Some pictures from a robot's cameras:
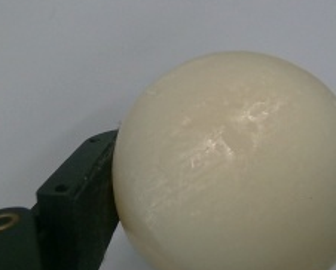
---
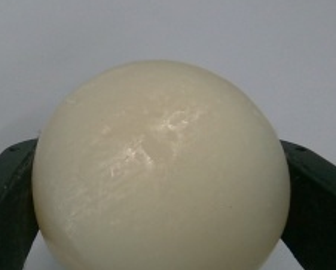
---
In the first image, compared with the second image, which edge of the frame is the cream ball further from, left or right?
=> Left.
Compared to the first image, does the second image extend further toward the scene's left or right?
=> Right.
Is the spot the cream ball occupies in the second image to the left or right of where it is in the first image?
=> Left.
